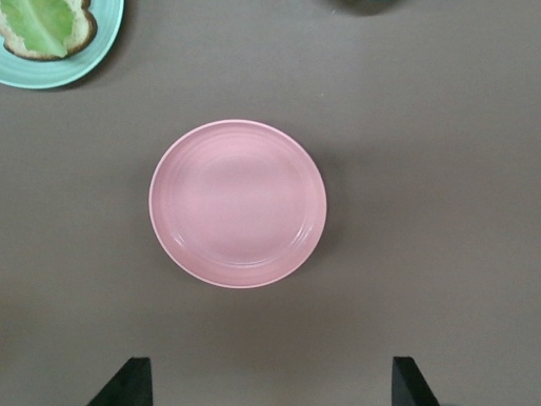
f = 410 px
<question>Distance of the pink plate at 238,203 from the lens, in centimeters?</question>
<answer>48.6 centimeters</answer>
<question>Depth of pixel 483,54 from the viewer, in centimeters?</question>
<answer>43.4 centimeters</answer>
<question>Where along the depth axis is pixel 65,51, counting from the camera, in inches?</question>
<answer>15.2 inches</answer>
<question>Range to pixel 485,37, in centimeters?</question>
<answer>42.9 centimeters</answer>
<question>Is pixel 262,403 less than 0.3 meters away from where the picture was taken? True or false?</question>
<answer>false</answer>
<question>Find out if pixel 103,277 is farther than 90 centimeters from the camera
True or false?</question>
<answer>false</answer>
